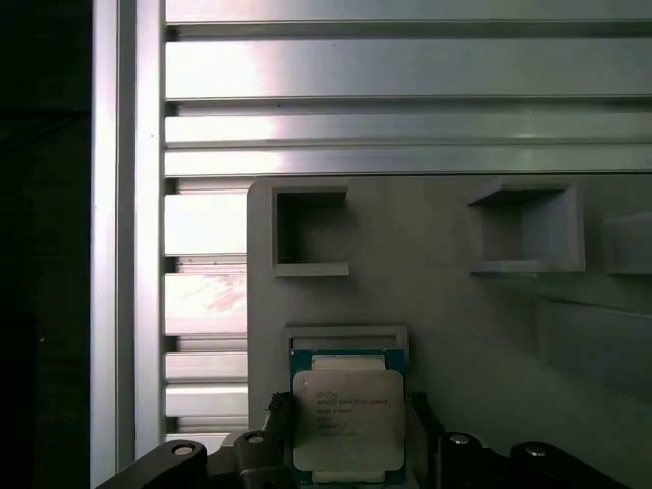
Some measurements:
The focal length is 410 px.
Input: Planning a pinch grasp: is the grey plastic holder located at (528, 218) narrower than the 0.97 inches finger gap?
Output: no
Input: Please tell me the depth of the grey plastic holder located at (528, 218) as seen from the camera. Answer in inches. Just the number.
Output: 7.5
